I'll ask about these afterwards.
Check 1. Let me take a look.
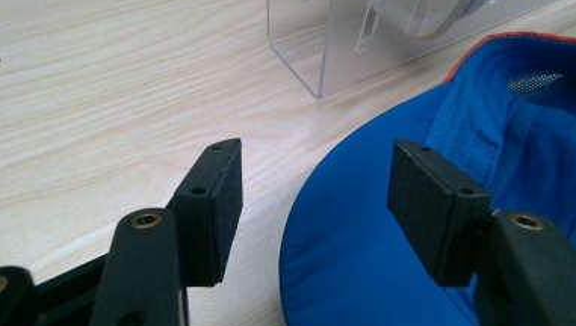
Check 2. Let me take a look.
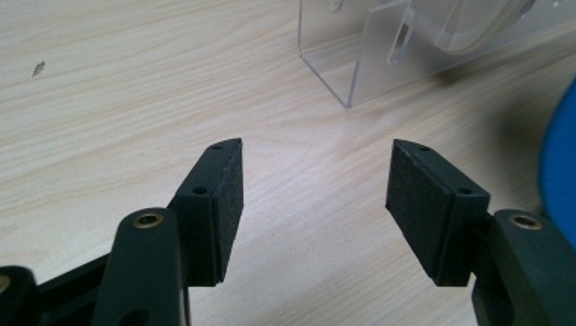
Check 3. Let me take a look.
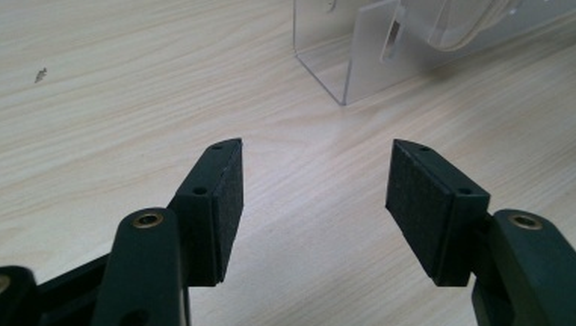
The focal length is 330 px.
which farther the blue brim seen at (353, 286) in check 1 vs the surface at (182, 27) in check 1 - the surface at (182, 27) in check 1
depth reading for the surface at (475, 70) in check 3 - 0.240m
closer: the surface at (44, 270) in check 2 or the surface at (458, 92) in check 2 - the surface at (44, 270) in check 2
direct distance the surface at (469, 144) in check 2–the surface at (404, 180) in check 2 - 0.125m
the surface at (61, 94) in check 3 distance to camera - 0.226m
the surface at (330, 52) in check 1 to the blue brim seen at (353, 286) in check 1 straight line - 0.120m
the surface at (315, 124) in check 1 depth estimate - 0.197m
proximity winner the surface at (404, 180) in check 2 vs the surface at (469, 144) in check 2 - the surface at (404, 180) in check 2
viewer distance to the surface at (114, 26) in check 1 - 0.248m
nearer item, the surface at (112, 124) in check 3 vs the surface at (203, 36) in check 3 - the surface at (112, 124) in check 3
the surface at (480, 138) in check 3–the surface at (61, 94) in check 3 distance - 0.277m
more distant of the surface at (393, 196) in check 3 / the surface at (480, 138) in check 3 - the surface at (480, 138) in check 3
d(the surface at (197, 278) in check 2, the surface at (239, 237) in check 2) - 0.079m
